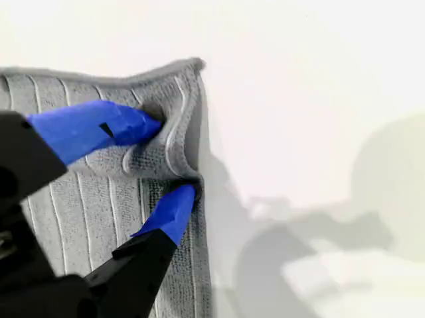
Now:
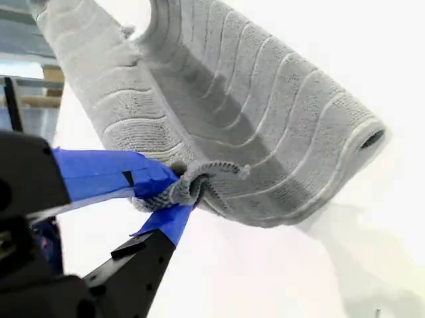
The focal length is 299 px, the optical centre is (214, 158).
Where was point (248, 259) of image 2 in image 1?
out of view
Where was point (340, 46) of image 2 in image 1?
[219, 245]
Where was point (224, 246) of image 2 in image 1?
out of view
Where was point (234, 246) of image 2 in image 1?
out of view
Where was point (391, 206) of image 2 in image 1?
out of view
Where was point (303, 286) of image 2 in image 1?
out of view
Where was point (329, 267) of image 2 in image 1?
out of view
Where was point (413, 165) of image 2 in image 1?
out of view
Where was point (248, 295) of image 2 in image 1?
out of view
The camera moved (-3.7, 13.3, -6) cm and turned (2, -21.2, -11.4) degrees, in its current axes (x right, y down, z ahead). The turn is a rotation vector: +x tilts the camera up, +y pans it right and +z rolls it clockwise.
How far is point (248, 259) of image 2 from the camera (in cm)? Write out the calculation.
Same point in image 1: out of view, so can't triangulate
Depth by eye ≈ 26.1 cm
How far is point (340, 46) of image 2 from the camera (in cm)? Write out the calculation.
Same point in image 1: (219, 245)
Lens distortion: small
Without the rotation = (219, 245) rotated by (-2, 21.2, 11.4) degrees = (315, 274)
Disparity in y = 274 - 46 = 228 px
Pixels from centre = 274 - 158 = 116 px
Depth = (focal length × move down - pixels from centre × move ahead) / disparity = (299 × 13.3 - 116 × (-6)) / 228 = (3976.7 - (-696)) / 228 = 4672.7 / 228 = 20.5 cm
